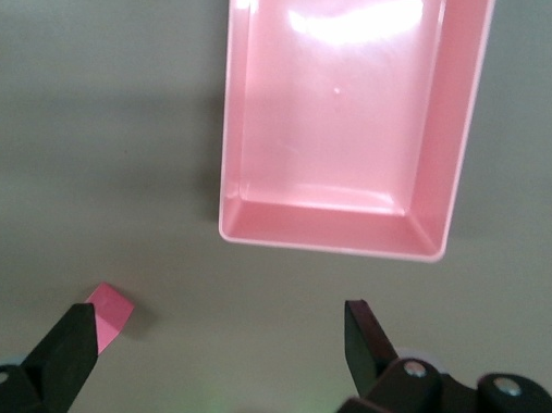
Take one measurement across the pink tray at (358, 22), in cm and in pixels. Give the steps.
Actual size ≈ 24.5 cm
Edge pixels: (227, 84), (473, 96)
Size in the image = √((473 - 227)² + (96 - 84)²) = 246 px
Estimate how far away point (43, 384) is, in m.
0.112
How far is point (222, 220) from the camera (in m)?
0.466
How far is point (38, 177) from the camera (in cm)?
57.7
